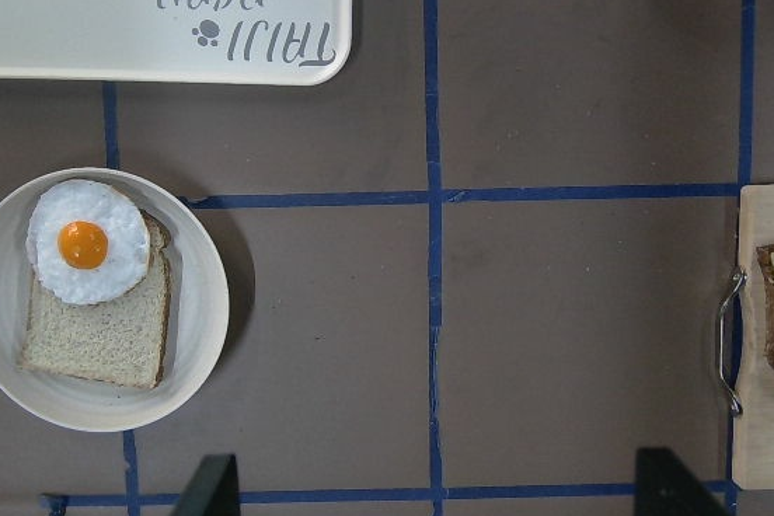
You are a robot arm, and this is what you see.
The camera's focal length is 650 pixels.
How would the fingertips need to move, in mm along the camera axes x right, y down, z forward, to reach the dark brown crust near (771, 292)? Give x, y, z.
275, -11, 322
